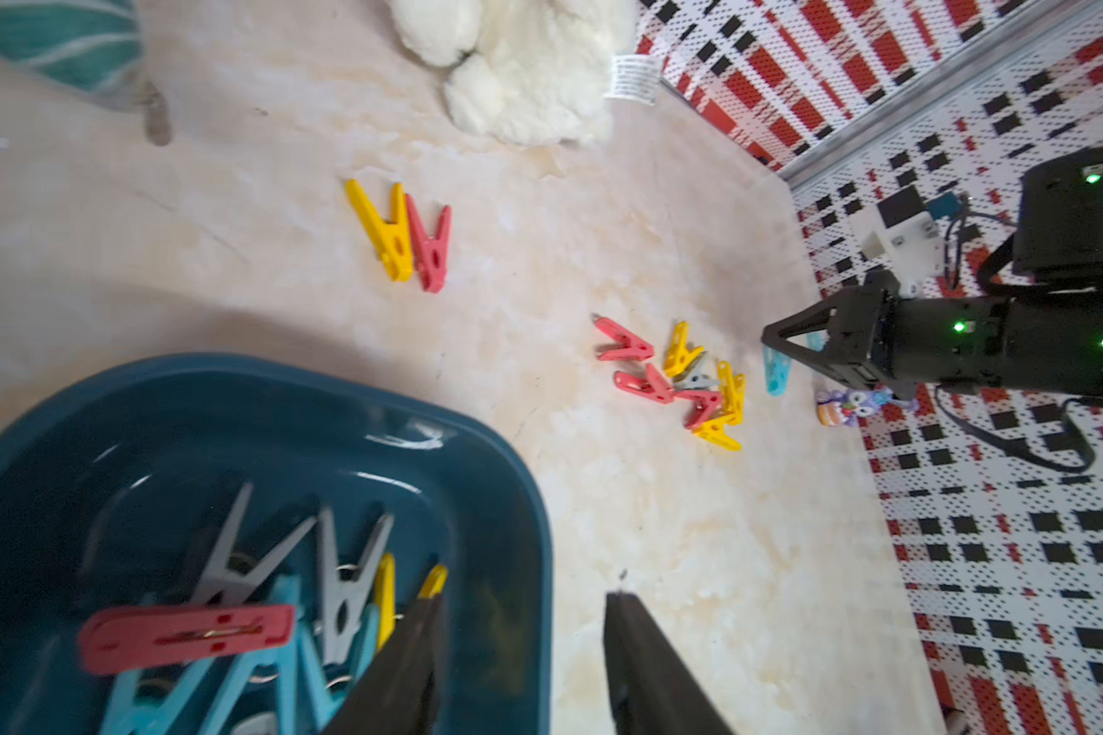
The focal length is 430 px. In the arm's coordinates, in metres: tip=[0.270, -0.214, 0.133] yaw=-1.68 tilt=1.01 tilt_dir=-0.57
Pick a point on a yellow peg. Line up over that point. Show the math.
Yellow peg: at (383, 585)
Going straight down, the gripper lands at: (375, 595)
Error right in the image ~ 0.003 m
Error up in the image ~ 0.003 m
Image right, in the arm's axes = (cos(yaw), sin(yaw)) = (cos(-1.68), sin(-1.68)) = (-0.109, -0.994)
Image up, in the arm's axes = (-sin(yaw), cos(yaw)) = (0.994, -0.109)
Move = error right * image right + error up * image up = 0.003 * (-0.109, -0.994) + 0.003 * (0.994, -0.109) = (0.003, -0.003) m
Target = tip + move = (0.270, -0.214) + (0.003, -0.003) = (0.273, -0.217) m
Length of the move = sqrt(0.003**2 + (-0.003)**2) = 0.004 m
Lined up already (within 0.02 m)? 0.004 < 0.02, so yes
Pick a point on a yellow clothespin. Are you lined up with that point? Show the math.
Yellow clothespin: at (387, 233)
Going straight down, the gripper lands at: (375, 595)
Error right in the image ~ -0.016 m (as if seen from straight overhead; perspective puts the point's pixel right of the landing spot)
Error up in the image ~ 0.164 m
Image right, in the arm's axes = (cos(yaw), sin(yaw)) = (cos(-1.68), sin(-1.68)) = (-0.109, -0.994)
Image up, in the arm's axes = (-sin(yaw), cos(yaw)) = (0.994, -0.109)
Move = error right * image right + error up * image up = -0.016 * (-0.109, -0.994) + 0.164 * (0.994, -0.109) = (0.165, -0.002) m
Target = tip + move = (0.270, -0.214) + (0.165, -0.002) = (0.435, -0.216) m
Length of the move = sqrt(0.165**2 + (-0.002)**2) = 0.165 m
Lined up (within 0.02 m)? 0.165 >= 0.02, so no
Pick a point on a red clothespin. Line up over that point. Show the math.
Red clothespin: at (429, 247)
Going straight down, the gripper lands at: (375, 595)
Error right in the image ~ 0.008 m
Error up in the image ~ 0.166 m
Image right, in the arm's axes = (cos(yaw), sin(yaw)) = (cos(-1.68), sin(-1.68)) = (-0.109, -0.994)
Image up, in the arm's axes = (-sin(yaw), cos(yaw)) = (0.994, -0.109)
Move = error right * image right + error up * image up = 0.008 * (-0.109, -0.994) + 0.166 * (0.994, -0.109) = (0.164, -0.026) m
Target = tip + move = (0.270, -0.214) + (0.164, -0.026) = (0.434, -0.240) m
Length of the move = sqrt(0.164**2 + (-0.026)**2) = 0.166 m
Lined up already (within 0.02 m)? 0.166 >= 0.02, so no
